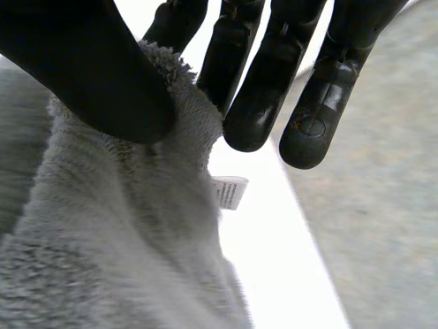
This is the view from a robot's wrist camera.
(1) What is the depth value of the spot at pixel (331, 256)? [mm] Just the number.
Solution: 635
(2) how far is the spot at pixel (402, 146) from the spot at pixel (373, 89) in real life
[mm] Just the number.
Solution: 142
(3) Given the spot at pixel (349, 103) and the spot at pixel (402, 245), return the one closer to the camera.
Solution: spot at pixel (402, 245)
(4) Calculate the distance from the spot at pixel (388, 162) to the spot at pixel (331, 256). [mm] Just the number.
Solution: 198
(5) Find the distance between the spot at pixel (388, 162) and the camera. [mm] Just the number.
Solution: 651
